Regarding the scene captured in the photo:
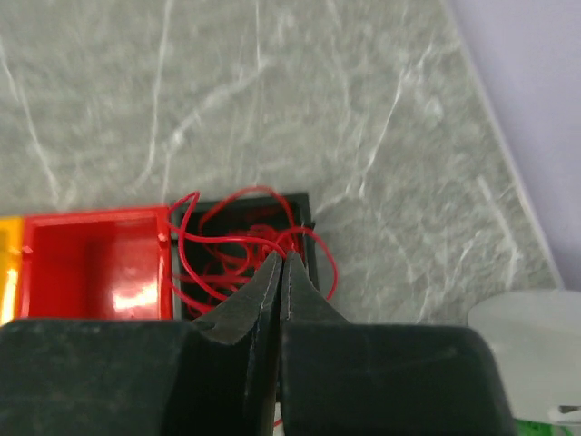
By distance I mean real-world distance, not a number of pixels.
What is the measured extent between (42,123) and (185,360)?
0.475 metres

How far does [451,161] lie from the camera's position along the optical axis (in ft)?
1.364

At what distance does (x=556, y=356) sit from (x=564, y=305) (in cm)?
4.6

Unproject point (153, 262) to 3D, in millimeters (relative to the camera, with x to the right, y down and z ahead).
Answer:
(-149, 48, 368)

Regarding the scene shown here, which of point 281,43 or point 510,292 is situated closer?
point 510,292

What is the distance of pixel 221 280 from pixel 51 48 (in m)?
0.358

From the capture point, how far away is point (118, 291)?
359 mm

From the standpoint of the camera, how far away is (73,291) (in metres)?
0.338

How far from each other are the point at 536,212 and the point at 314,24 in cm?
36.0

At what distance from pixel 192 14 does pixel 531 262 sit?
0.499 metres

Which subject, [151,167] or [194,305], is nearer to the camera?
[194,305]

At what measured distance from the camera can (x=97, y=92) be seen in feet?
1.354

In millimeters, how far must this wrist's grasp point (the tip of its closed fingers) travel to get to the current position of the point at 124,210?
209

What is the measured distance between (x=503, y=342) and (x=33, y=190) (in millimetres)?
499

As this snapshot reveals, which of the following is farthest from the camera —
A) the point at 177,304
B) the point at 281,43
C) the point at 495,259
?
the point at 281,43

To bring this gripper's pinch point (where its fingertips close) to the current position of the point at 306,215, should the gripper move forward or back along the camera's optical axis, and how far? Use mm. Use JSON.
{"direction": "forward", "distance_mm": 160}

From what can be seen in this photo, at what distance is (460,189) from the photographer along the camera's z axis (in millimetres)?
408

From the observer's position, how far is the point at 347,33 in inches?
17.73

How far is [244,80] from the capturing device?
1.398ft

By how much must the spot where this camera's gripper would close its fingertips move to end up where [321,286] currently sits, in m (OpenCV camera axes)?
(0.031, 0.055, 0.224)

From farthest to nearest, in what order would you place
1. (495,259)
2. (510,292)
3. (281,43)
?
(281,43)
(495,259)
(510,292)

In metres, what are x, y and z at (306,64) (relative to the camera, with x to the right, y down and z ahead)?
(0.011, -0.185, 0.436)

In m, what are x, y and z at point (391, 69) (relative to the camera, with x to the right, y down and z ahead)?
(0.117, -0.182, 0.441)

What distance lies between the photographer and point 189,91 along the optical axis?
0.419 meters

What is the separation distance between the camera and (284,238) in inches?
13.03

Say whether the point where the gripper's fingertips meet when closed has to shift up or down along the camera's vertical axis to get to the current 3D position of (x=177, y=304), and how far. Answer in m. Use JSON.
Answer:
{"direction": "down", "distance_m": 0.052}

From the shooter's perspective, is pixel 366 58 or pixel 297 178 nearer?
pixel 297 178
